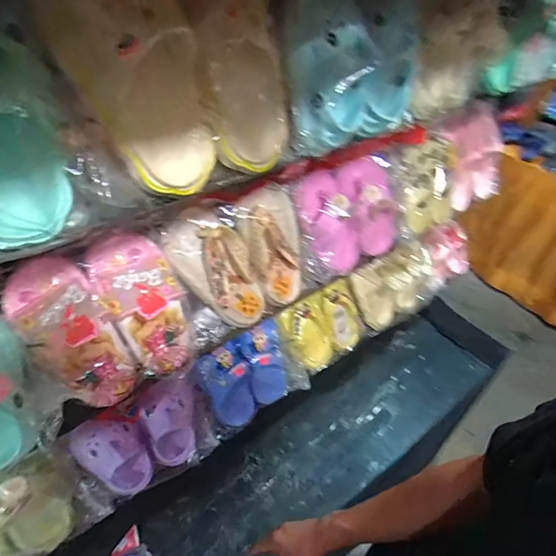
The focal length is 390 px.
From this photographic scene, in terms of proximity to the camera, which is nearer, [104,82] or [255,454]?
[104,82]

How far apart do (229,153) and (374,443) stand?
727mm

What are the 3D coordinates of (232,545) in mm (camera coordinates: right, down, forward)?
(-86, 505, 723)

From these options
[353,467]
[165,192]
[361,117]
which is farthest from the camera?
[353,467]

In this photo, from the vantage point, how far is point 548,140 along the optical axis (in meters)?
2.042

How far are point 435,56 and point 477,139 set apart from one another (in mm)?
361

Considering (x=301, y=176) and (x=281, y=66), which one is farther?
(x=301, y=176)

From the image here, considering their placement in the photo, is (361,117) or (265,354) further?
(265,354)

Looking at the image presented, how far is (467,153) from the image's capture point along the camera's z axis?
0.759 m

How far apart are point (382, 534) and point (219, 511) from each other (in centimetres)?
36.8

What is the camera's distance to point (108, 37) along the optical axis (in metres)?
0.276

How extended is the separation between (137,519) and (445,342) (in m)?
0.840

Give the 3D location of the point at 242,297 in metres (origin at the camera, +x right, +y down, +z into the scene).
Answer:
(-0.050, 0.028, 0.550)

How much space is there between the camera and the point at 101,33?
10.77 inches

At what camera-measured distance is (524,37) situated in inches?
23.52

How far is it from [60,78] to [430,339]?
1.021 meters

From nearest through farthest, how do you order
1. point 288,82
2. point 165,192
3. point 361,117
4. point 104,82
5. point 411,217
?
point 104,82, point 165,192, point 288,82, point 361,117, point 411,217

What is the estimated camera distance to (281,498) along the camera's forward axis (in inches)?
30.42

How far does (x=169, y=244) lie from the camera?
49.1 centimetres

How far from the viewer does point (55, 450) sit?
1.764 feet

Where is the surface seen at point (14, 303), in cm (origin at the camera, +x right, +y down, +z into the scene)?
(-27.2, 2.7, 41.1)

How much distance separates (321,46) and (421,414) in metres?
0.838

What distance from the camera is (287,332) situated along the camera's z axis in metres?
0.745
